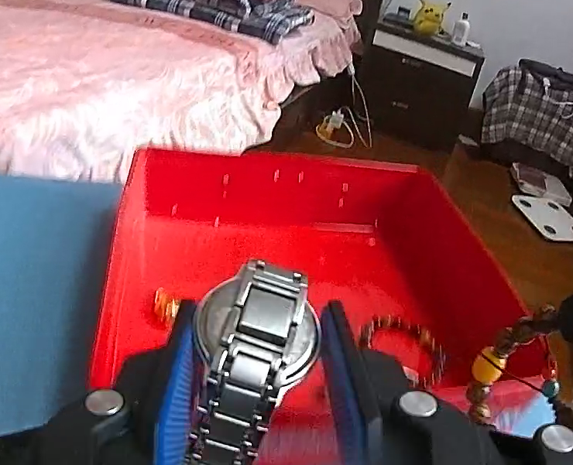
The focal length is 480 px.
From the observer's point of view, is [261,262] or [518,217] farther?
[518,217]

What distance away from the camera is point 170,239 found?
375 mm

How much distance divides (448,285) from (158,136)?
2.194 ft

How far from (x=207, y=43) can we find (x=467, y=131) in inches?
62.09

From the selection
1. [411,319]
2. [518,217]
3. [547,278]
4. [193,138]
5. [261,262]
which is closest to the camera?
[261,262]

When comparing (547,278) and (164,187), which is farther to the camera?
(547,278)

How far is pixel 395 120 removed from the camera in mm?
2021

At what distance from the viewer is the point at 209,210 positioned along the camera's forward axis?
39.3cm

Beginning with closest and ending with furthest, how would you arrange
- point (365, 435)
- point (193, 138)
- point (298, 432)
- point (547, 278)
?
point (365, 435) < point (298, 432) < point (193, 138) < point (547, 278)

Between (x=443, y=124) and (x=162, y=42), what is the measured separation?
1354 millimetres

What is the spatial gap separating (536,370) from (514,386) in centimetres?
3.8

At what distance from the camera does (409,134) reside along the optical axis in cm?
203.3

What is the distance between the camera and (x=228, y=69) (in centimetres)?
108.2

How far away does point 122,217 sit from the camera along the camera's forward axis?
27.6 centimetres

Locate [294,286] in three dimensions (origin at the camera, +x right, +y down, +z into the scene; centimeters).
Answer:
(0.2, 1.3, 11.5)

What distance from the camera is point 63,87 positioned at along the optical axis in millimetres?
708

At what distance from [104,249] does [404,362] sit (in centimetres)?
23.6

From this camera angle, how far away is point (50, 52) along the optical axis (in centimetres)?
82.6

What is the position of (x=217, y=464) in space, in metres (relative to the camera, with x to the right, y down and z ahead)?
(-0.016, 0.055, 0.102)

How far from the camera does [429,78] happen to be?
1.886 meters

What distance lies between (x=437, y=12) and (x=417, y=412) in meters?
2.056

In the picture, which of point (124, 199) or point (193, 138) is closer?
point (124, 199)

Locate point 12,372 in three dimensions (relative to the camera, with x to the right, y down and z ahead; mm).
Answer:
(-159, 85, 239)
